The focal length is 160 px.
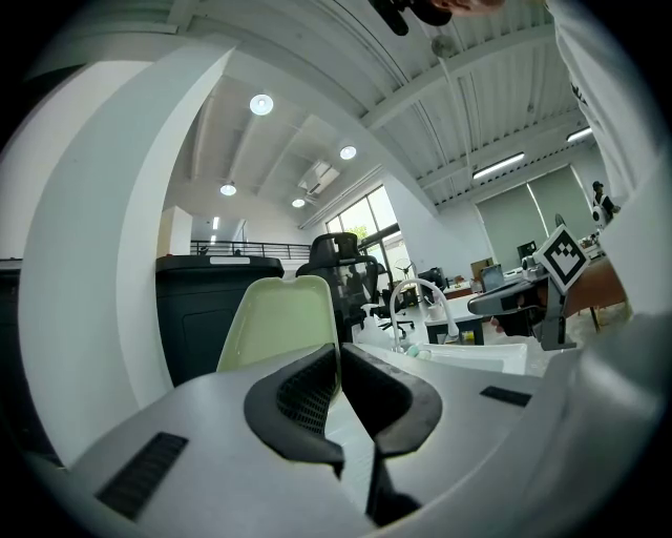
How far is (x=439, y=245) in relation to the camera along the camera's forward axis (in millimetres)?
4265

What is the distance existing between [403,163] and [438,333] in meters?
2.425

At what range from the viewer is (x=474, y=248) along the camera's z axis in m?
3.653

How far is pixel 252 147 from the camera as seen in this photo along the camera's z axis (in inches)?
162.47

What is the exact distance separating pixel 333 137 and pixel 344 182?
5.821ft

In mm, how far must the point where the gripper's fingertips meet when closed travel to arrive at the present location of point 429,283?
414

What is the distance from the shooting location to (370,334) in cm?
43.7

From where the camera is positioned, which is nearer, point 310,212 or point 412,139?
point 412,139

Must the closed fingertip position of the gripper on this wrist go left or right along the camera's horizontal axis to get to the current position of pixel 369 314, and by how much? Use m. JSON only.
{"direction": "right", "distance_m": 0.088}

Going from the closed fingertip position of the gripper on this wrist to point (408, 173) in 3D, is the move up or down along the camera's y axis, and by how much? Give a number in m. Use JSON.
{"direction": "up", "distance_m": 1.579}

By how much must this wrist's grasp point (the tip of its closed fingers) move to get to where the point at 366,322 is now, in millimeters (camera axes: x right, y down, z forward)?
(82, 113, 353)

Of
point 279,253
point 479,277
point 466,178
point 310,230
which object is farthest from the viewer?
point 310,230

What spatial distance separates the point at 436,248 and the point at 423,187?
222.0 cm

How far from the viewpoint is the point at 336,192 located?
20.074 feet

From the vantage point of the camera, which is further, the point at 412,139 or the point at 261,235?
the point at 261,235

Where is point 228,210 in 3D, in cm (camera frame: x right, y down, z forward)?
(-412.1, -215.3, 515.1)

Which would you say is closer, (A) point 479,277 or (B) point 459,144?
(B) point 459,144

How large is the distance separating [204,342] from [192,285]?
177 mm

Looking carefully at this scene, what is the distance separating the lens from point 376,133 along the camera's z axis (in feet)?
4.972

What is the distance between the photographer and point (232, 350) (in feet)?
0.363

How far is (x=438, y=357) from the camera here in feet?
1.798

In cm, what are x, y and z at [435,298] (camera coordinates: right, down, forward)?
(86.0, 27.8, 125.4)

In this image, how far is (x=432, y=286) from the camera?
0.420 meters

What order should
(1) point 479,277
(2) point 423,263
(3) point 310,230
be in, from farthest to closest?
(3) point 310,230 → (2) point 423,263 → (1) point 479,277

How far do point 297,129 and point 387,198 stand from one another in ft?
12.776

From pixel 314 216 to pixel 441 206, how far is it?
16.699ft

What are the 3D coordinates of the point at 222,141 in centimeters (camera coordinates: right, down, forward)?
(-356.7, -391.6, 349.1)
